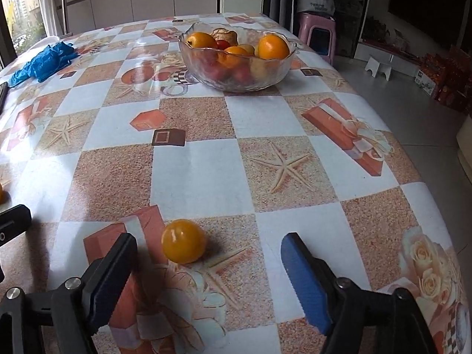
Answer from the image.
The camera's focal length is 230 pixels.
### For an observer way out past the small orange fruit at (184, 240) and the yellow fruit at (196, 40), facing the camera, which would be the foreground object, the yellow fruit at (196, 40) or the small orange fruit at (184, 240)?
the yellow fruit

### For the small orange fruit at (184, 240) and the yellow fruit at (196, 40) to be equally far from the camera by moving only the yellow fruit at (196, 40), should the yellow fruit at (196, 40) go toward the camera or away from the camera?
toward the camera

